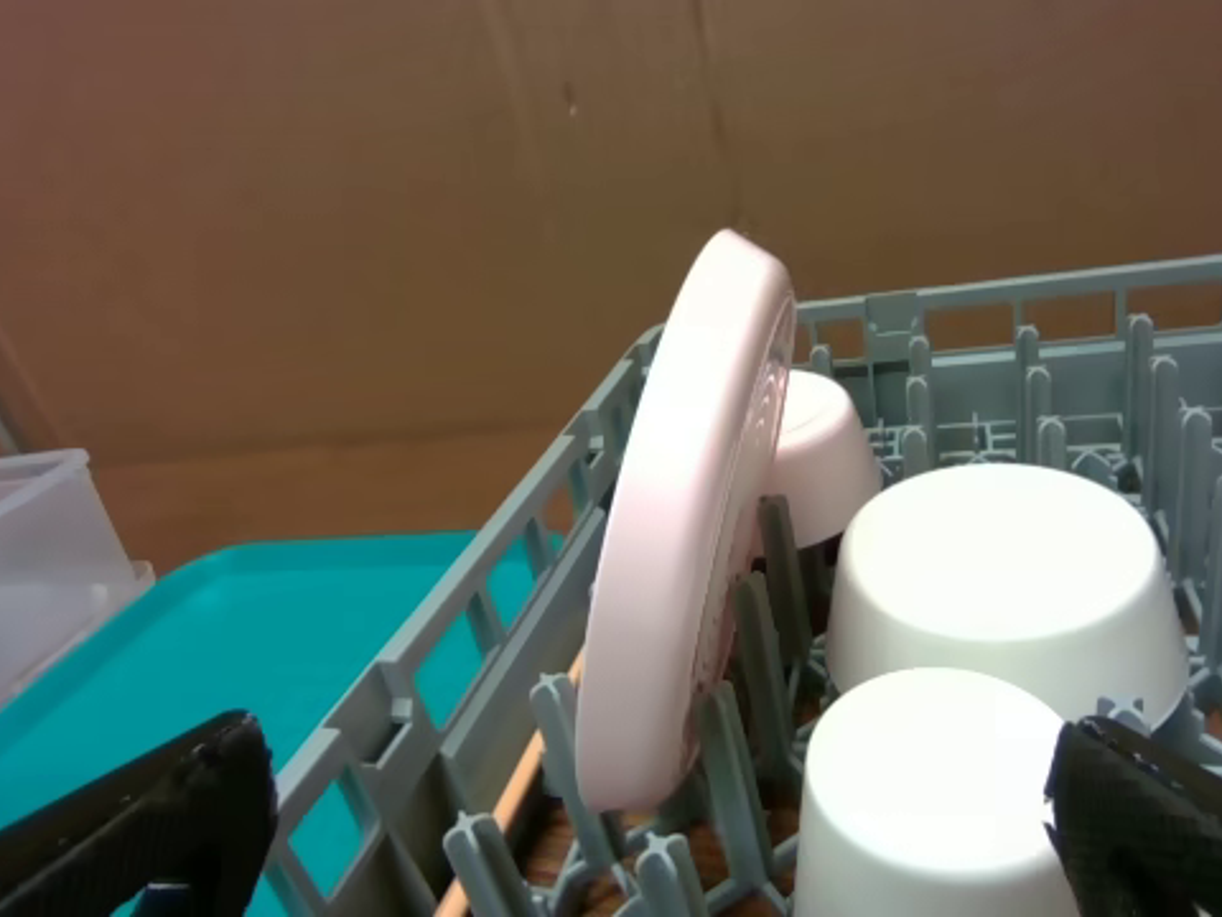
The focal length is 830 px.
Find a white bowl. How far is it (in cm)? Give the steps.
Position in the image: (1001, 582)
Edge pixels: (841, 565), (1174, 607)
Apparent span = sqrt((1174 - 841)^2 + (607 - 565)^2) = 336 px
Real span ≈ 9.8 cm
Depth = focal length * real span / apparent span = 830 * 9.8 / 336 = 24.2 cm
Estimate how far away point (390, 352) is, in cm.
70.9
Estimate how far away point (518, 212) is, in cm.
61.7
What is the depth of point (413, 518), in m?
0.594
